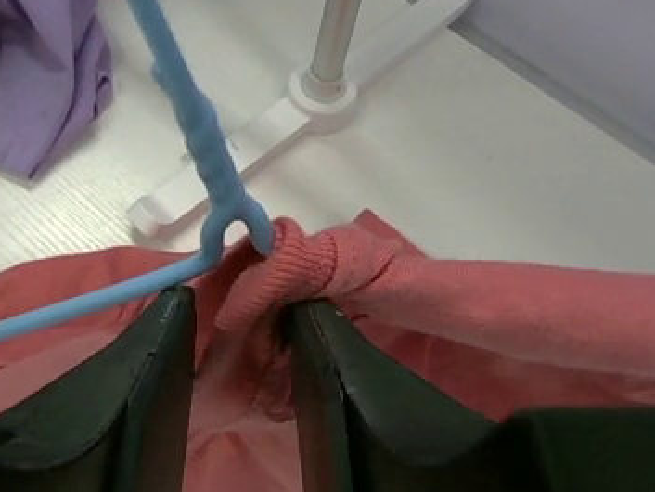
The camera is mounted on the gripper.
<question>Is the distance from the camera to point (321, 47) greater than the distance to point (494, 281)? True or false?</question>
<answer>True</answer>
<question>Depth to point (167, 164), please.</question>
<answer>54.9 centimeters</answer>
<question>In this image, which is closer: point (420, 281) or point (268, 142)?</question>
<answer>Point (420, 281)</answer>
